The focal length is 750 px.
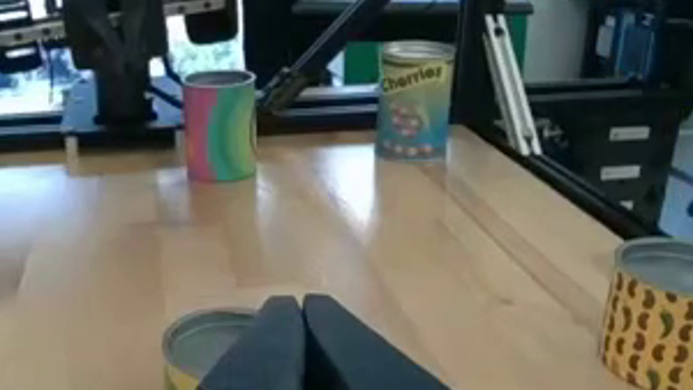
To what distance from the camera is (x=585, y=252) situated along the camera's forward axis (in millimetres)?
554

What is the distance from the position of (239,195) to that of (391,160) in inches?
6.40

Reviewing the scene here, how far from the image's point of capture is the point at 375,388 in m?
0.077

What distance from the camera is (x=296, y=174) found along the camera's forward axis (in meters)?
0.673

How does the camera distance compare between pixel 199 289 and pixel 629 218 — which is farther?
pixel 629 218

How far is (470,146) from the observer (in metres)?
0.757

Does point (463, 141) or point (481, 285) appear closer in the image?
point (481, 285)

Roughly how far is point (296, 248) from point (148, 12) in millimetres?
201

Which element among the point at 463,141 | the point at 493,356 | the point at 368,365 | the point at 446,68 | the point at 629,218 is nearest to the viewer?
the point at 368,365

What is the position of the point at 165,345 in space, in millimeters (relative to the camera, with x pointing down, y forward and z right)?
(74, 361, -90)

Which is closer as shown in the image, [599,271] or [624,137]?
[599,271]

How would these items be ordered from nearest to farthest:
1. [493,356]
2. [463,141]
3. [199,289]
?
[493,356] → [199,289] → [463,141]

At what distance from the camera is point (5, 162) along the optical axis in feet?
2.209

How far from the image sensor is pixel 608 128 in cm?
86.3

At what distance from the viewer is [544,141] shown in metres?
0.855

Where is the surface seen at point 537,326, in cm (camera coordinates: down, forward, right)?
(7.7, 45.8, 10.8)

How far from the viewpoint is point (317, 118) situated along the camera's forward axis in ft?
2.571

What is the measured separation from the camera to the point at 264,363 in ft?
0.265

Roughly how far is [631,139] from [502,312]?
1.558 ft

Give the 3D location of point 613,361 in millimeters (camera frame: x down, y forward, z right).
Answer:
(87, 417, 137)

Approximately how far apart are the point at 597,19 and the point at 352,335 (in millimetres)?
3900

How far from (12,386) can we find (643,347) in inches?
12.74

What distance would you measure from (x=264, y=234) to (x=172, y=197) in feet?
0.339
